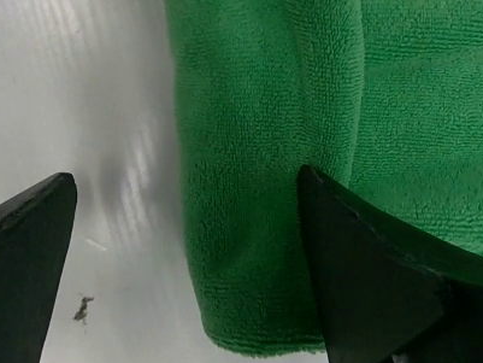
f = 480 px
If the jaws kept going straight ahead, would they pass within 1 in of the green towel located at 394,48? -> No
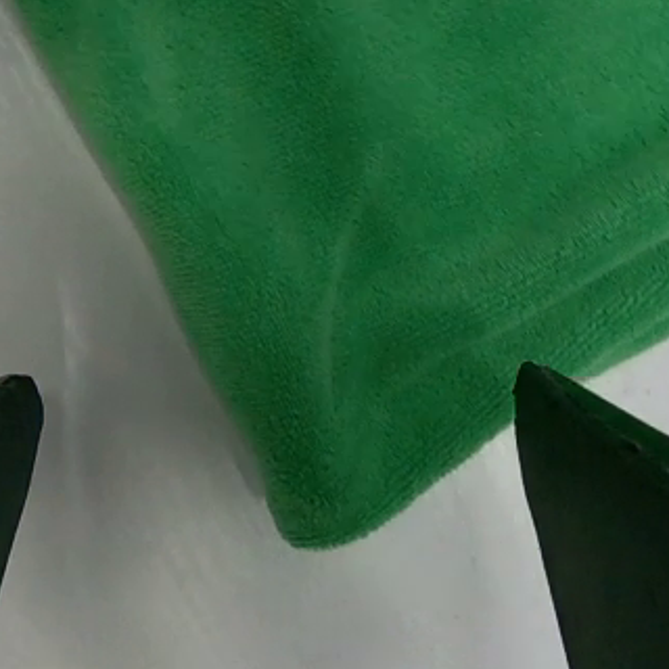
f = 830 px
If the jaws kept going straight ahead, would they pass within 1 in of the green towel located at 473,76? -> No
